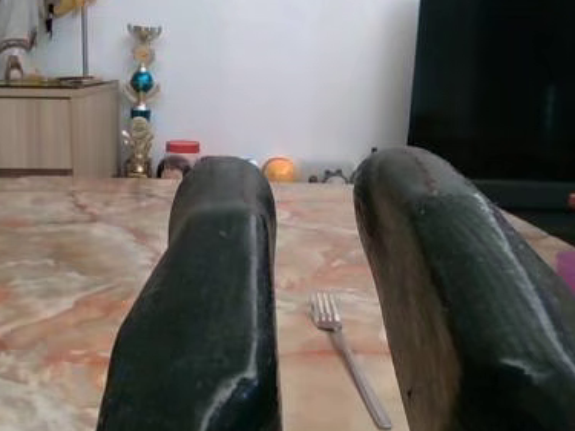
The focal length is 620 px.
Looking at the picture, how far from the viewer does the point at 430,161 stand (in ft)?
0.357

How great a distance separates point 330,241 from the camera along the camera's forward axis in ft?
2.809

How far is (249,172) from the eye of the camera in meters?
0.097

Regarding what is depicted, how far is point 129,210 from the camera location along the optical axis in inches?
37.31

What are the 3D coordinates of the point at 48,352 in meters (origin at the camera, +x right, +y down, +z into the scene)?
(-0.186, 0.106, 0.471)

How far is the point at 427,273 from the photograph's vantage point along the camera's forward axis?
0.069 m

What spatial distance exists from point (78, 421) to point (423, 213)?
37.0cm

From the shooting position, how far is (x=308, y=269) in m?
0.719

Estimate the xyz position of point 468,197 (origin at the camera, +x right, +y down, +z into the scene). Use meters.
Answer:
(0.022, -0.002, 0.076)

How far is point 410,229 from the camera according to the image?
0.074m

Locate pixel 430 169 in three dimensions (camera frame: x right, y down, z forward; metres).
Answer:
(0.019, -0.006, 0.087)

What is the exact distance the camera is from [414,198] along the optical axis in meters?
0.076

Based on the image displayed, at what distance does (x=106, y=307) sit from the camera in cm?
56.2
